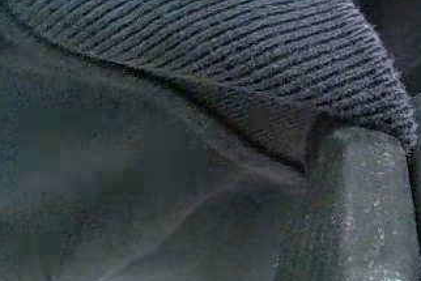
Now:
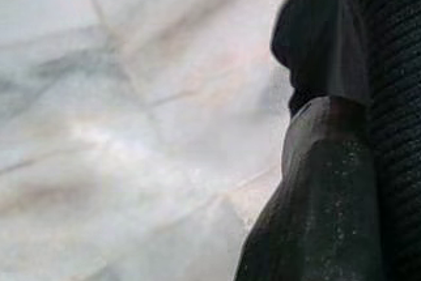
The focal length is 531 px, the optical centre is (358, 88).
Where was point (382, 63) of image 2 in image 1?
moved
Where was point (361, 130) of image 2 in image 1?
on the gripper
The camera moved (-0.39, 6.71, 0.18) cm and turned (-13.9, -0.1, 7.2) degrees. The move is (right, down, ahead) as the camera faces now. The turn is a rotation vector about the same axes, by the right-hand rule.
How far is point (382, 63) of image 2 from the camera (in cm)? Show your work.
Same point in image 1: it moved, so can't triangulate
Depth by eye ≈ 6.8 cm
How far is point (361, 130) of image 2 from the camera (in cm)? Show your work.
Same point in image 1: it moves with the camera, so can't triangulate
Depth by eye ≈ 7.0 cm
